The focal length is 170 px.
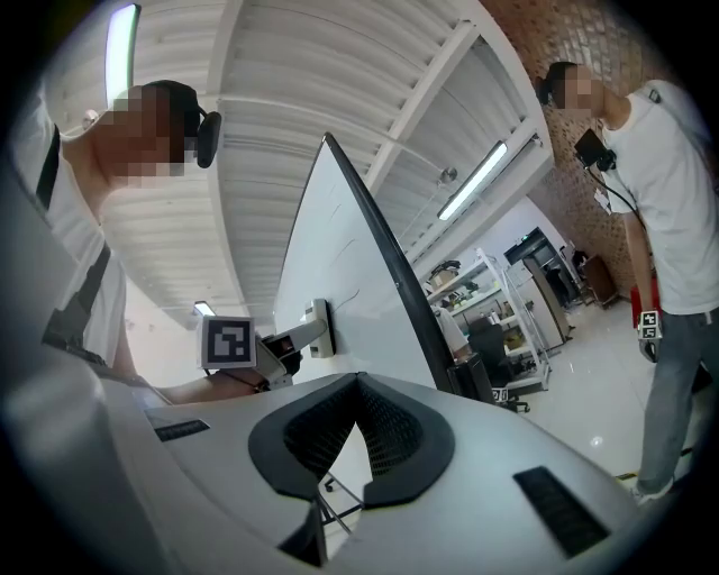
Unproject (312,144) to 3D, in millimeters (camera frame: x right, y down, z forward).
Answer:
(-478, -1509, 1464)

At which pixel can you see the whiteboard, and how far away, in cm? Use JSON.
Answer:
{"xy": [338, 259], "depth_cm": 34.5}

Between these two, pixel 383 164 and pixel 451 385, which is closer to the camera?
pixel 451 385

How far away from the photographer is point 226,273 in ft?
8.36

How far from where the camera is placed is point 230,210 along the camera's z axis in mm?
1745

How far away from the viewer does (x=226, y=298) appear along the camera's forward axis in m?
3.08

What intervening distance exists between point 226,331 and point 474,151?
345.9 cm

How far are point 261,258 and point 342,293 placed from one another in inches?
112.82

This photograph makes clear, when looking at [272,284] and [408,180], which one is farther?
[272,284]

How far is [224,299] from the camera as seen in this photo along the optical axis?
10.122 ft

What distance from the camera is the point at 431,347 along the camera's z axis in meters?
0.17

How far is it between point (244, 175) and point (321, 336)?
2.14 metres

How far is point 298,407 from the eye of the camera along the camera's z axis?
0.07 m

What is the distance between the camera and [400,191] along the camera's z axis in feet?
7.88

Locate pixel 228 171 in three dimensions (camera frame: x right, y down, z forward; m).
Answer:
(-1.401, -1.242, 1.358)

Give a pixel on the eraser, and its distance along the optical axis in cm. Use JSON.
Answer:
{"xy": [324, 346], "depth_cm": 30.0}

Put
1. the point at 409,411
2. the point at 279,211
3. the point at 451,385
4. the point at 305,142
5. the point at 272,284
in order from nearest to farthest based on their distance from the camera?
the point at 409,411 → the point at 451,385 → the point at 305,142 → the point at 279,211 → the point at 272,284

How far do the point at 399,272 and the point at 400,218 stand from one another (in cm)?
306.8

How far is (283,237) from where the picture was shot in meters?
2.46
